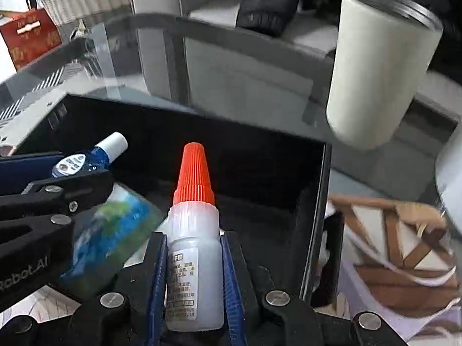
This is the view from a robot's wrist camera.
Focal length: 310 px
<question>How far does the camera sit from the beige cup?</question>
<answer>0.157 meters</answer>
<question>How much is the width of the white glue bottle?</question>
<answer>0.020 meters</answer>
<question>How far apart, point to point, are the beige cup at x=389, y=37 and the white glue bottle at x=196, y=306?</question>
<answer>0.195 meters</answer>
